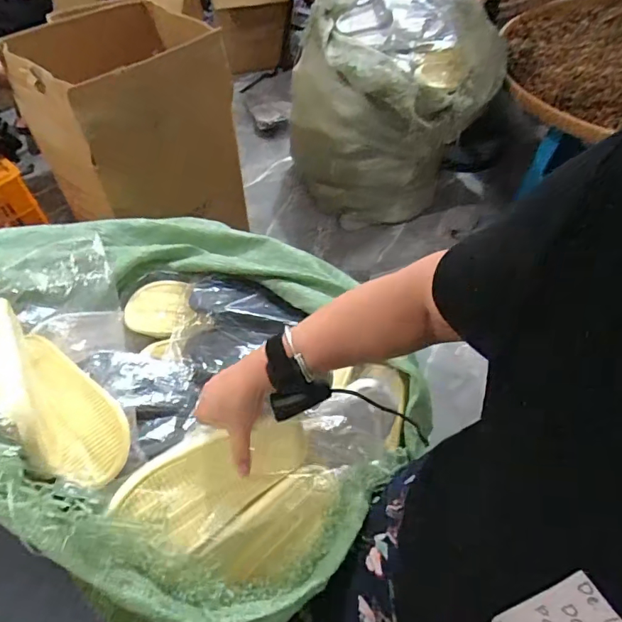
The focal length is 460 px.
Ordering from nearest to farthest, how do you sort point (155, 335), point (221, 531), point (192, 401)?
point (221, 531) → point (192, 401) → point (155, 335)

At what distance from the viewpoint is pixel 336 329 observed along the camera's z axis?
1.487 feet

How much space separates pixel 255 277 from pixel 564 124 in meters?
1.10

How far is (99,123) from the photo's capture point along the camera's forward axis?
3.448 feet

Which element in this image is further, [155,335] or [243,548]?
[155,335]

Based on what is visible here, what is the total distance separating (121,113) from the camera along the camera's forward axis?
109.1cm

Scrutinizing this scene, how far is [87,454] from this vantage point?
1.868 ft

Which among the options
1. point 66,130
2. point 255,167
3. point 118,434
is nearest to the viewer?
point 118,434

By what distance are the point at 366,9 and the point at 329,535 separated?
150.1 centimetres

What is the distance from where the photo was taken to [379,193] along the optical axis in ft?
5.33

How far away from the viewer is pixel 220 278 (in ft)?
2.81

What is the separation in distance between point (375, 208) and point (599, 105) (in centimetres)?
73.9

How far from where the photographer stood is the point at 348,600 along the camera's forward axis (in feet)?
1.56

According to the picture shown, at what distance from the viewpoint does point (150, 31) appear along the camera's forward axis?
1303 millimetres

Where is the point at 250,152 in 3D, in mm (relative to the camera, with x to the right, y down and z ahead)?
(-263, -683, 1950)

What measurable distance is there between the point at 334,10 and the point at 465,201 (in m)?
0.96

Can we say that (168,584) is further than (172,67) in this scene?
No

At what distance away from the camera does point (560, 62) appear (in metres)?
1.59

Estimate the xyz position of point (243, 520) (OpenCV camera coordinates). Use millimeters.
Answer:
(-79, 241, 536)

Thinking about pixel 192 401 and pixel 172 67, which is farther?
pixel 172 67

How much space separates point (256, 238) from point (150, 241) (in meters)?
0.21

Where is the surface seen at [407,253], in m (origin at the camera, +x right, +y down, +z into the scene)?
(0.346, -0.210, 1.668)

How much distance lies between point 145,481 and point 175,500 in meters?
0.04
